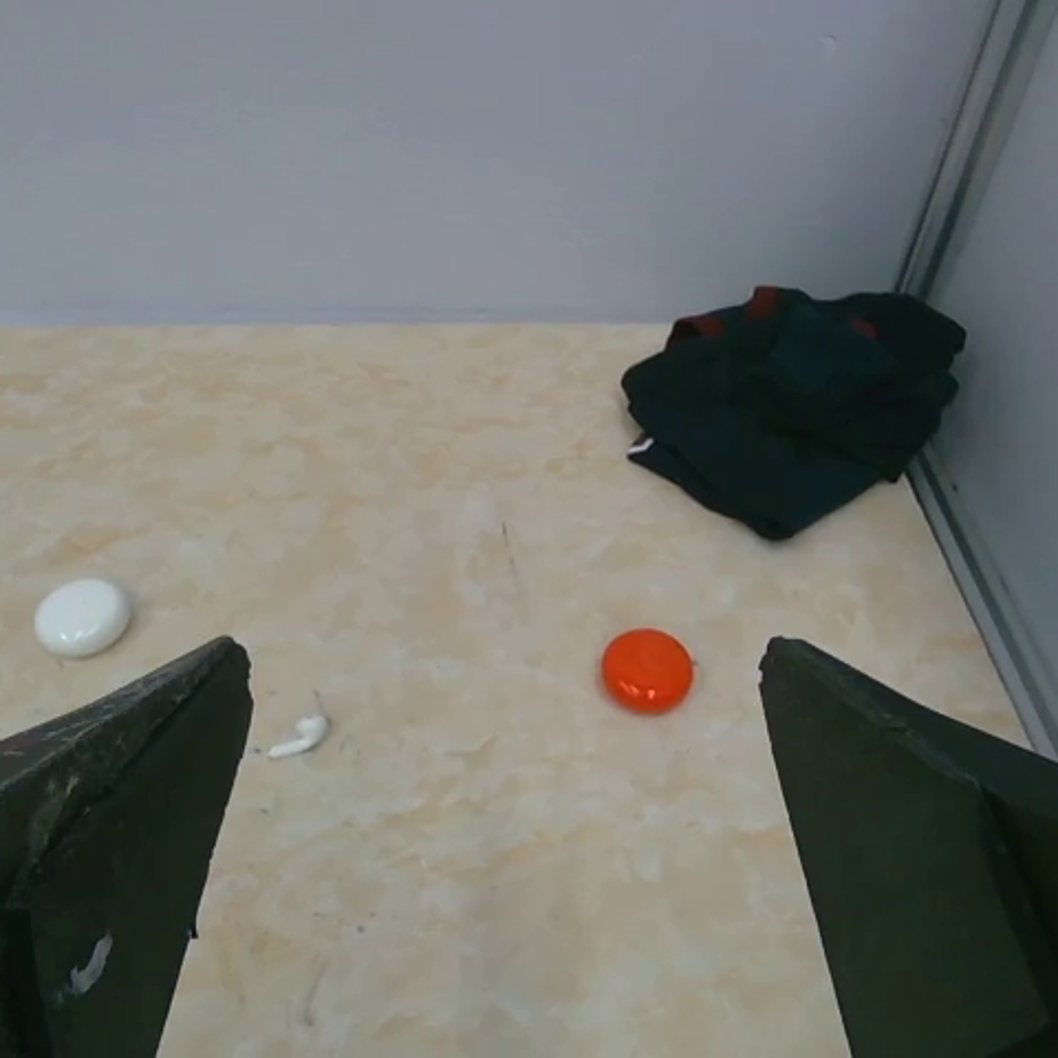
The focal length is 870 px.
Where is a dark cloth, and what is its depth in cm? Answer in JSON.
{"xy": [781, 402], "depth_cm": 56.1}
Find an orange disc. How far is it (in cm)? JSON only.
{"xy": [649, 671], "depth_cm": 45.4}
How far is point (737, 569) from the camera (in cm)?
52.9
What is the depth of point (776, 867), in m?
0.401
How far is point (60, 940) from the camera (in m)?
0.087
